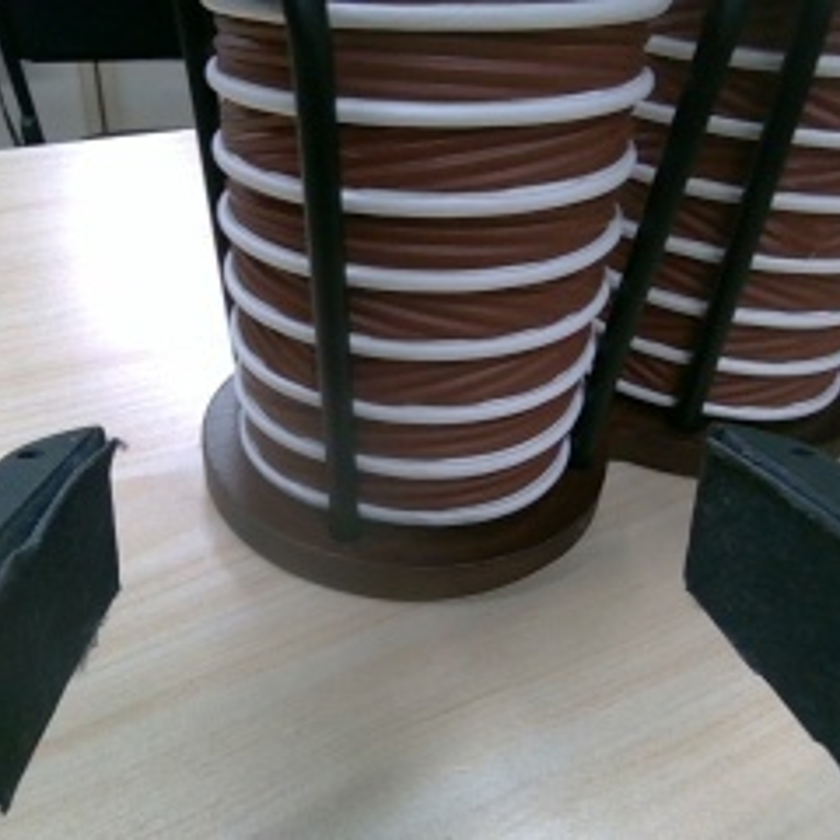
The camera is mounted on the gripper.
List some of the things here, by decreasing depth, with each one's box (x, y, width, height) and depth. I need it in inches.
1. brown cup: [623, 350, 217, 60], 8.3 in
2. brown cup: [245, 424, 315, 87], 6.6 in
3. brown cup: [238, 368, 336, 90], 6.3 in
4. brown cup: [234, 312, 358, 94], 6.0 in
5. brown cup: [231, 252, 375, 91], 5.7 in
6. brown cup: [228, 182, 388, 88], 5.4 in
7. brown cup: [220, 102, 414, 90], 5.0 in
8. brown cup: [214, 14, 434, 88], 4.8 in

